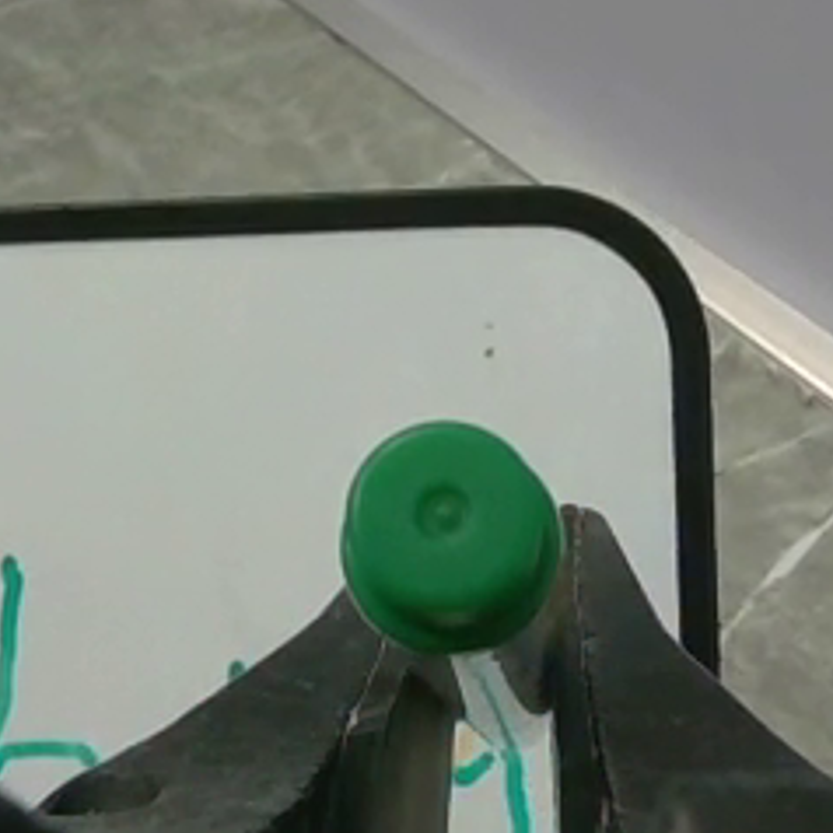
the green marker near (x=449, y=533)/the board near (x=43, y=421) farther from lens: the board
required jaw opening for the green marker near (x=449, y=533): 15 millimeters
